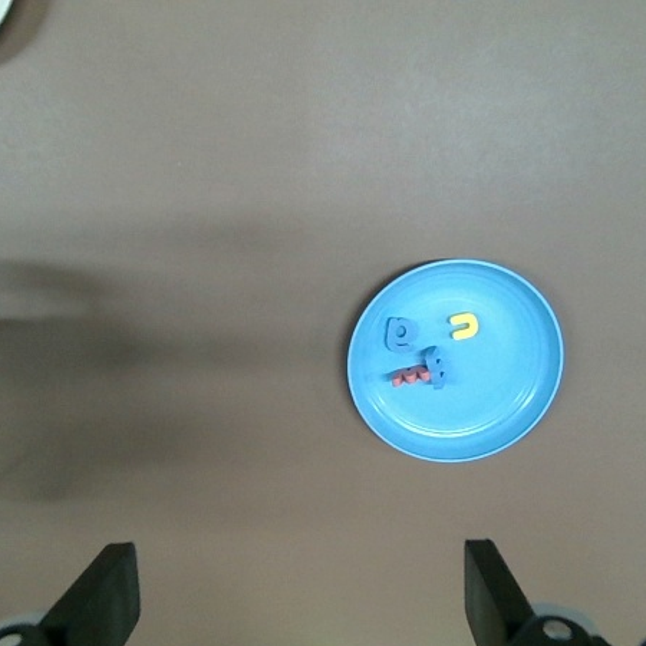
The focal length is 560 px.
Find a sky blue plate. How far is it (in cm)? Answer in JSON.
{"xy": [465, 415], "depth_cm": 54.4}
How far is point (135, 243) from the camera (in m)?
0.505
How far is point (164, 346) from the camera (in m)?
0.534
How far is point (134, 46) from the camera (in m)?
0.457
